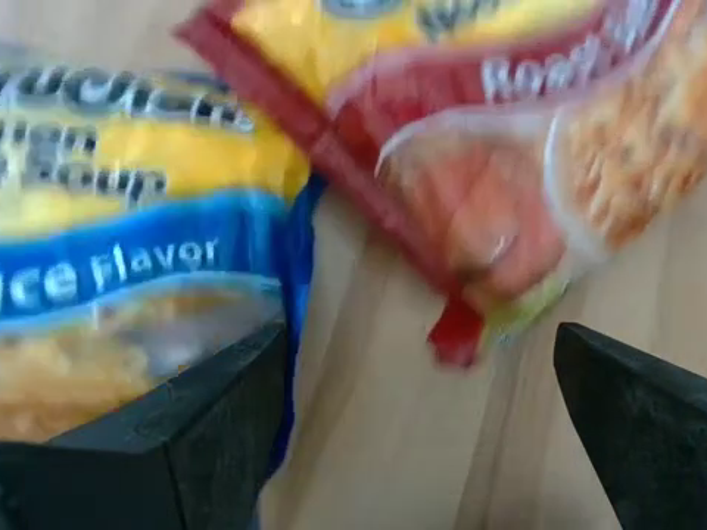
### Which is closer to where the photo was taken from, the surface at [597, 74] or the surface at [124, 49]? Tell me briefly.
Should be the surface at [597, 74].

### Range to the blue soy sauce packet at [69, 234]? Tell me briefly.
100 millimeters, roughly.

### i need the depth for the surface at [193, 214]
Tell me briefly.
The camera is 106 millimeters from the surface at [193, 214].

### Report the depth value at the surface at [519, 41]. Tell me briefly.
About 113 millimeters from the camera.

### If I'm looking through this camera, how far away is the surface at [186, 190]? Tell me briefly.
It's roughly 107 millimeters from the lens.

